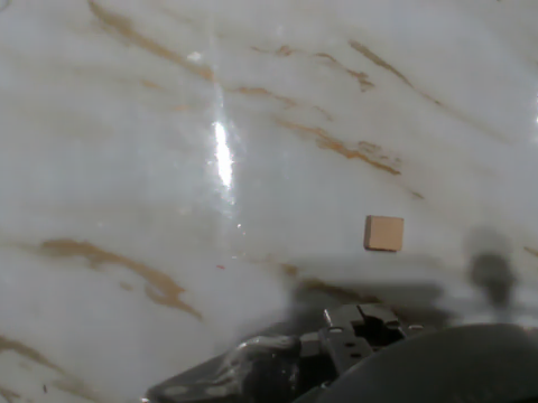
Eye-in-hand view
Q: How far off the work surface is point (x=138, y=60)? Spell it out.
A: zero centimetres
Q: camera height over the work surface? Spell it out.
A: thirty-three centimetres
